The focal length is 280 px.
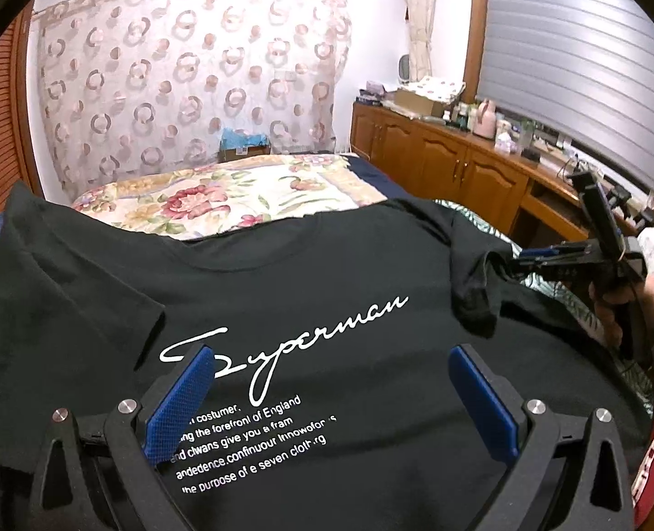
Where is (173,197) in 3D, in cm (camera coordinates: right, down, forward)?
(-59.0, -26.3, 94.8)

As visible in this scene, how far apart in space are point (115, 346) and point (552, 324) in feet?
1.239

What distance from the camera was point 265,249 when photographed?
277mm

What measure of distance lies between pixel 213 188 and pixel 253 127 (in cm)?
102.0

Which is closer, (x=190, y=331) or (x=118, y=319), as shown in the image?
(x=118, y=319)

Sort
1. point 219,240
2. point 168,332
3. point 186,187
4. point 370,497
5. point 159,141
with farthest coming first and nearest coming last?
point 159,141
point 186,187
point 219,240
point 168,332
point 370,497

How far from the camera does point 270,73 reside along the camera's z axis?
5.139 ft

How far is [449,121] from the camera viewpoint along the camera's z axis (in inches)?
58.56

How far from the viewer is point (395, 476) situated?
0.400ft

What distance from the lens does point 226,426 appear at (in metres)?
0.138

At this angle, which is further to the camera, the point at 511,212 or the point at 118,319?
the point at 511,212

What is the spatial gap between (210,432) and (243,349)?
0.063 m

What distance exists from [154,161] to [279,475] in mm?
2033

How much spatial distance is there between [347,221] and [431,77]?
1.947 meters

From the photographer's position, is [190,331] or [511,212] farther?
[511,212]

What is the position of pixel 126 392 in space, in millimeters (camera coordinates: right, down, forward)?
(-118, 74, 121)

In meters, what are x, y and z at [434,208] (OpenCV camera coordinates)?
(0.145, -0.078, 0.358)

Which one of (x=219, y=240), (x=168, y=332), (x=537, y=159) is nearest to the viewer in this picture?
(x=168, y=332)

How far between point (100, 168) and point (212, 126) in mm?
858

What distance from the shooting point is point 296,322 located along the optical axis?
20.8 cm

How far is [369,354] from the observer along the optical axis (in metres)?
0.190

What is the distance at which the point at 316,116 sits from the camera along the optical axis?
187.3 cm

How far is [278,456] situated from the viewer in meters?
0.128
